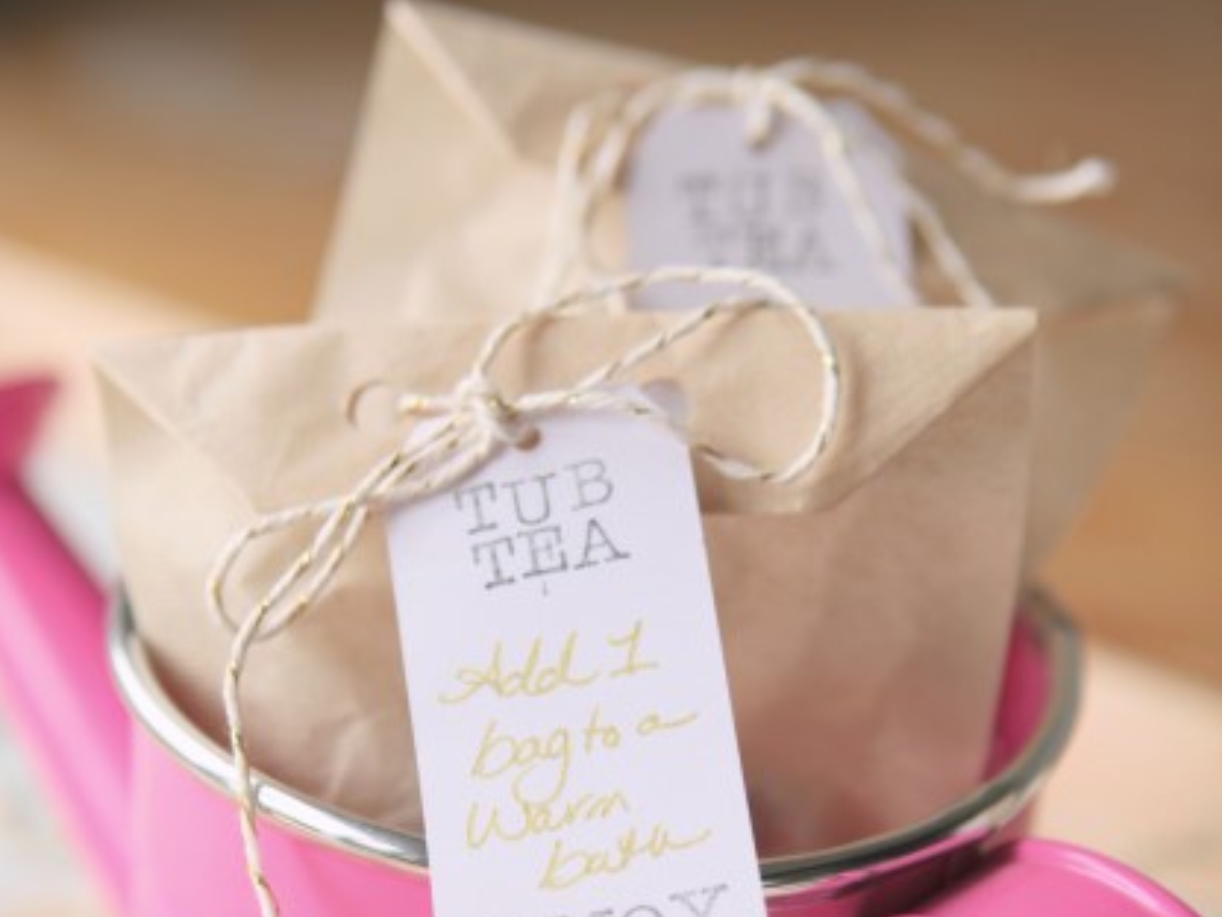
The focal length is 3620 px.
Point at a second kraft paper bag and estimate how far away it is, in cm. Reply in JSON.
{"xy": [503, 224], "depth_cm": 46.8}
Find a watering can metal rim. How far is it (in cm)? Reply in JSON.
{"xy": [779, 874], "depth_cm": 39.8}
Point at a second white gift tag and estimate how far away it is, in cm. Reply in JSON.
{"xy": [577, 721], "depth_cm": 40.3}
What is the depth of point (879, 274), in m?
0.458
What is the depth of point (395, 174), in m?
0.479
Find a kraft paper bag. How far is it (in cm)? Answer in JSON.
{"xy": [788, 565], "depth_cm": 41.2}
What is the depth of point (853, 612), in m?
0.417
